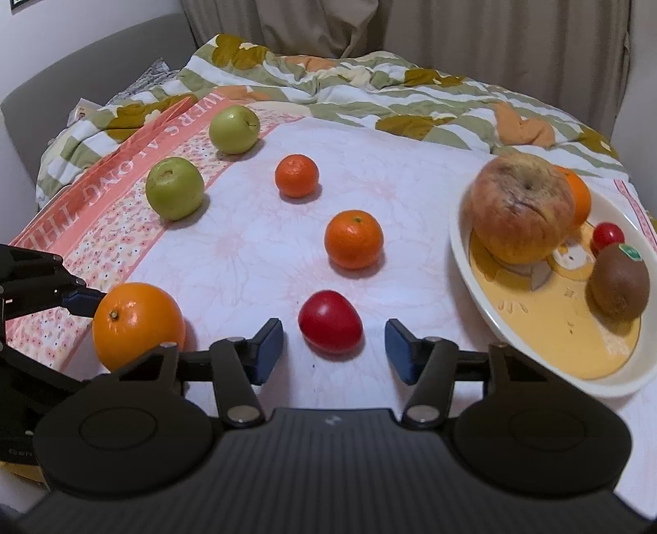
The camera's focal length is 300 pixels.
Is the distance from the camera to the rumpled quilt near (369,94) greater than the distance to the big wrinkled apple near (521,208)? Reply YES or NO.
YES
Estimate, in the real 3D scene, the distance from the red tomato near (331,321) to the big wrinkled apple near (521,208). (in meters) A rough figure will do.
~0.12 meters
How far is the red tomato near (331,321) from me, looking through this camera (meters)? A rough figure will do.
~0.15 meters
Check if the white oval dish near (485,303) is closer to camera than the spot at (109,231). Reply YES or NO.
YES
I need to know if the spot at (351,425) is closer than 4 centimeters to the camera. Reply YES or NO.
NO
